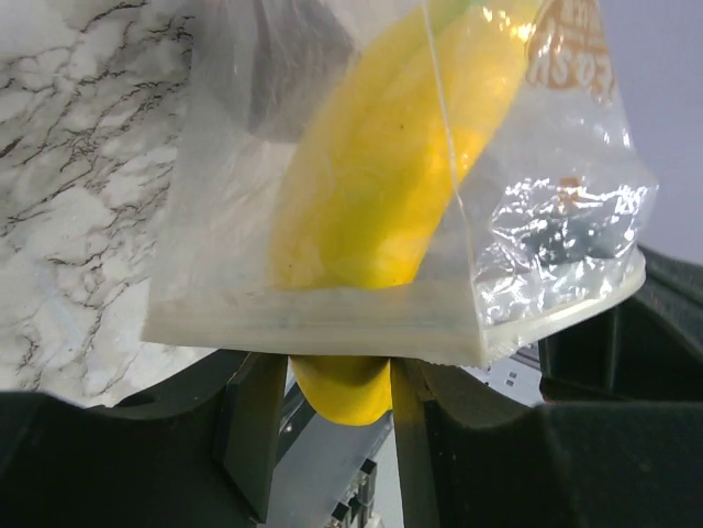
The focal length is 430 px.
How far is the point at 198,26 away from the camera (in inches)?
9.40

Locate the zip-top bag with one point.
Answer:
(550, 231)

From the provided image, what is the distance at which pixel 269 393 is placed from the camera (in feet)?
0.360

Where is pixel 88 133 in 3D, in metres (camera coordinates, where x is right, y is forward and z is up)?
(-0.129, 0.207, 0.066)

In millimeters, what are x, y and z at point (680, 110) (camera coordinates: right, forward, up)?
(419, 547, 204)

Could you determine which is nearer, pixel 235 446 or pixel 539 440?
pixel 539 440

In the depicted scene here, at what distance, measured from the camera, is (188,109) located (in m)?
0.253

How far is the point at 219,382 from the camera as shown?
0.276 feet

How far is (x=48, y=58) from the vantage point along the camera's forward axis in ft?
0.599

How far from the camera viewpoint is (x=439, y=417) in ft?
0.202

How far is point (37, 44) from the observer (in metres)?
0.177

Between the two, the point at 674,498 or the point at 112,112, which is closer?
the point at 674,498

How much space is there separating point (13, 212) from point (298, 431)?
444 mm

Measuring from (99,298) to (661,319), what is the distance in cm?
26.7

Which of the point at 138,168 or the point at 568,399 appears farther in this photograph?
the point at 138,168

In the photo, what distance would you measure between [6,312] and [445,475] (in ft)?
0.756

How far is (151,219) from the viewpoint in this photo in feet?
0.842
